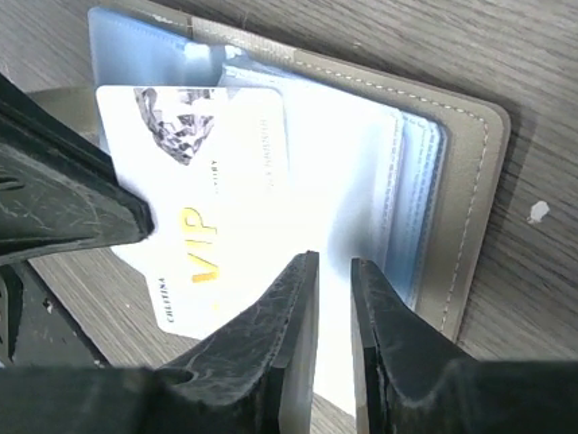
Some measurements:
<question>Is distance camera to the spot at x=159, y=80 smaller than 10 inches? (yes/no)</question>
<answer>Yes.</answer>
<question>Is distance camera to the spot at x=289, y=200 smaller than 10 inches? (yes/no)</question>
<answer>Yes.</answer>
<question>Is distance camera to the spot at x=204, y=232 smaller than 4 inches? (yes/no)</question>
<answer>No.</answer>
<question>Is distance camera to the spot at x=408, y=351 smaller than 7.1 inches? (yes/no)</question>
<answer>Yes.</answer>
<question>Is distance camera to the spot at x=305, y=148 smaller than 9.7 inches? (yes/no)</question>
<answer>Yes.</answer>
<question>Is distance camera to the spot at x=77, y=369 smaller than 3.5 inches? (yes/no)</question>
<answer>Yes.</answer>
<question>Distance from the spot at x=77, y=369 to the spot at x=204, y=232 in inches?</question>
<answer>5 inches.</answer>
